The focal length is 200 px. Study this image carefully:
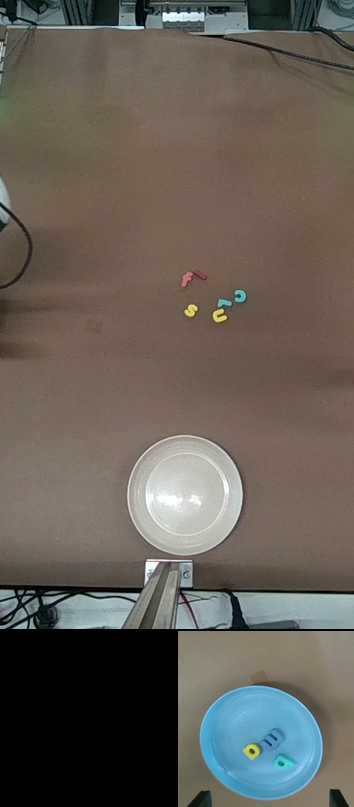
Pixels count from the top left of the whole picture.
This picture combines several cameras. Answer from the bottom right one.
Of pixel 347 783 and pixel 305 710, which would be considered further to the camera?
pixel 347 783

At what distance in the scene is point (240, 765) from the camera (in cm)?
35.8

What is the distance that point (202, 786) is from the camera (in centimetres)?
39.8

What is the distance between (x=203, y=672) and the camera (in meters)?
0.325

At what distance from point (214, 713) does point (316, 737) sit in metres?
0.163

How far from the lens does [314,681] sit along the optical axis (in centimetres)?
29.4

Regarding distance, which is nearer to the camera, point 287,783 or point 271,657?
point 271,657

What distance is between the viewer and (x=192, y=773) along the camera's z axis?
392 mm

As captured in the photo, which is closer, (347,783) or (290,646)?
(290,646)

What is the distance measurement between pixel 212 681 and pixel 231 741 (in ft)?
0.344

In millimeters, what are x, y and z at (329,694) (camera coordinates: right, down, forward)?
(96, -36, 296)

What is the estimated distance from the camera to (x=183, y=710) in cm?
35.3

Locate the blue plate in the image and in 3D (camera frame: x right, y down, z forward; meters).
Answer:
[228, 721], at (-0.060, 0.004, 0.333)

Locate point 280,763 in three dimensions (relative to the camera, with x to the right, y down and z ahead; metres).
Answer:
(0.025, 0.077, 0.341)

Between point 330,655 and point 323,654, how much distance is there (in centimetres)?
1.0

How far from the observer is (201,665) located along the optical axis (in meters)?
0.322

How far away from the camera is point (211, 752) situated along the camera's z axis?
1.135ft

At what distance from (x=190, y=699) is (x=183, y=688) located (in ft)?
0.067
